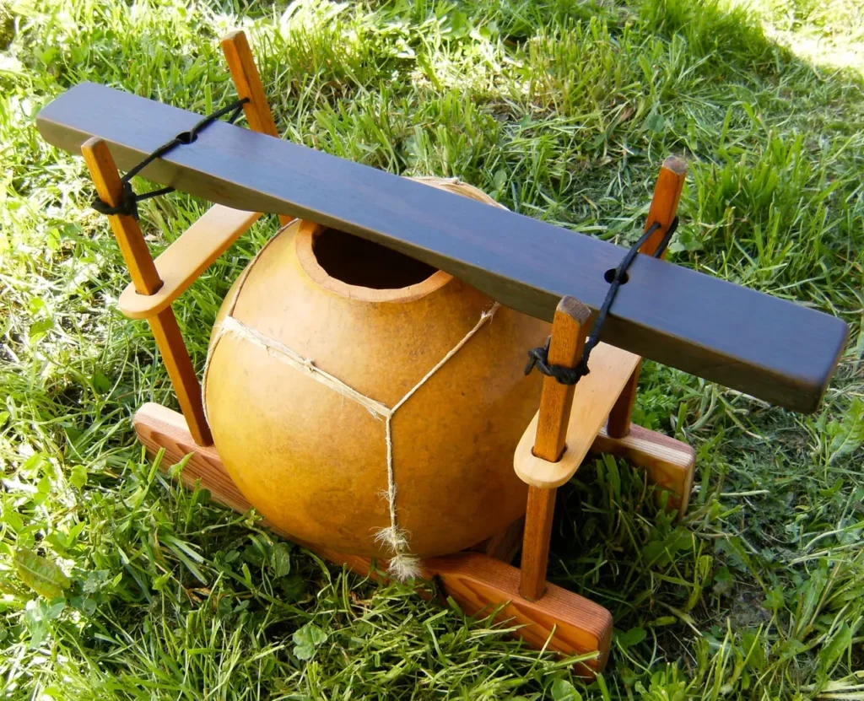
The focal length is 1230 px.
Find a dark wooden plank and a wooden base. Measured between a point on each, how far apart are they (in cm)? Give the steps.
Dark wooden plank: at (478, 246), depth ≈ 84.4 cm
Wooden base: at (455, 569), depth ≈ 100.2 cm
Difference in the image plane ≈ 25.1 cm
Depth difference = 100.2 − 84.4 = 15.8 cm
Distance = √(difference in the image plane² + depth difference²) = √(25.1² + 15.8²) = 29.7 cm
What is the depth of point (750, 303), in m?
0.80
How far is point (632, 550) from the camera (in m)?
1.07
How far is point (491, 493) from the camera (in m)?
0.93
